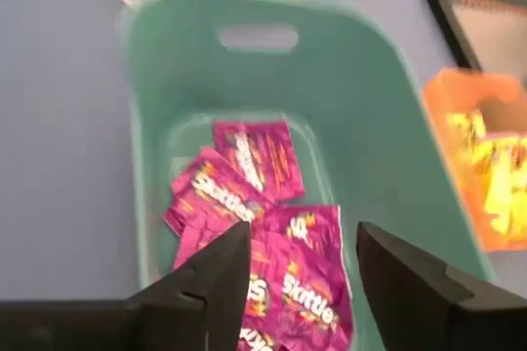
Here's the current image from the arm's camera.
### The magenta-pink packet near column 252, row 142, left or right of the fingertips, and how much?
left: 0.032 m

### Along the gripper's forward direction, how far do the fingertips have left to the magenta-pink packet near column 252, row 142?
approx. 0.181 m

